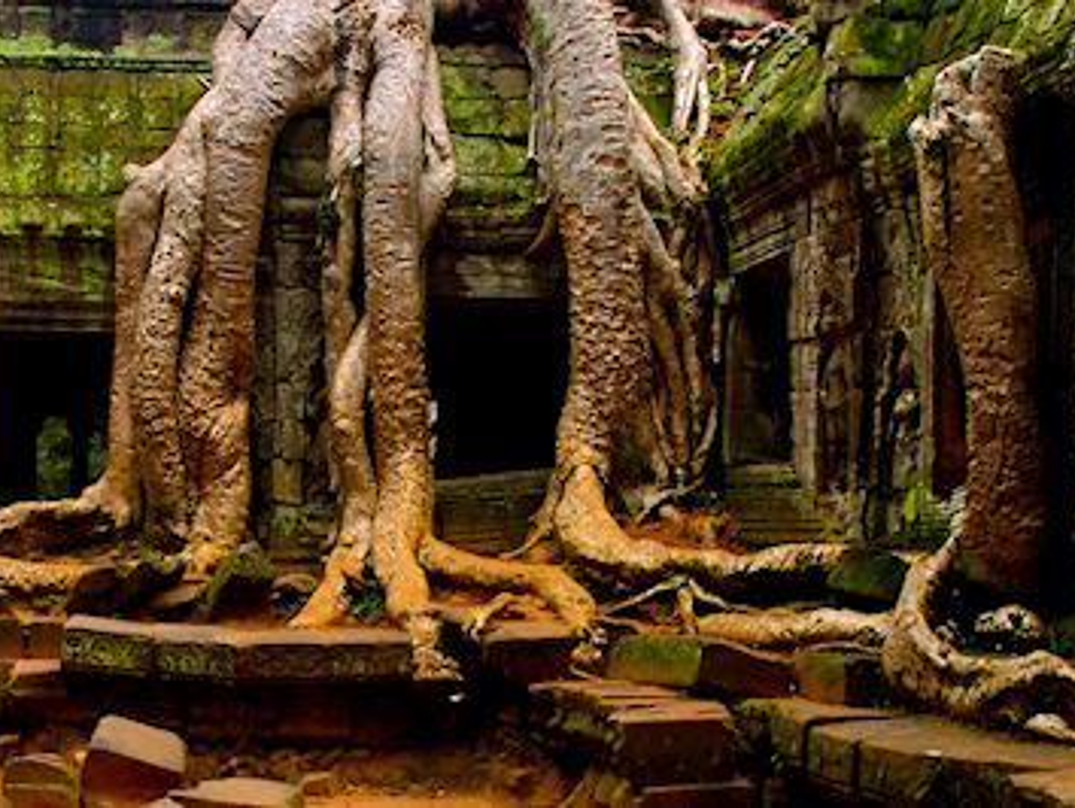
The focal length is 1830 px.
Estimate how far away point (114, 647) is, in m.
6.926
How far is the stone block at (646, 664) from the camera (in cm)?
644.1
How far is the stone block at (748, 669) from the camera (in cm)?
607.4
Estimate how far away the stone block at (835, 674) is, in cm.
584.0
